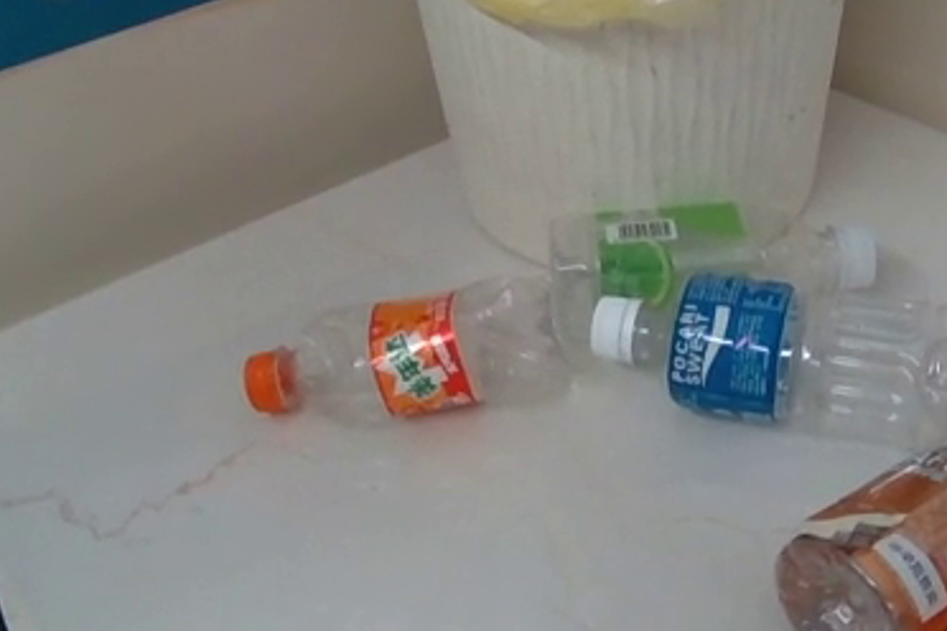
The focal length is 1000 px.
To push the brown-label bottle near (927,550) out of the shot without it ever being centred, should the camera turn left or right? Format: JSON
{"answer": "left"}
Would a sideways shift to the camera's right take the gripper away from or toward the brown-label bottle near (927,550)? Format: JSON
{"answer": "toward"}
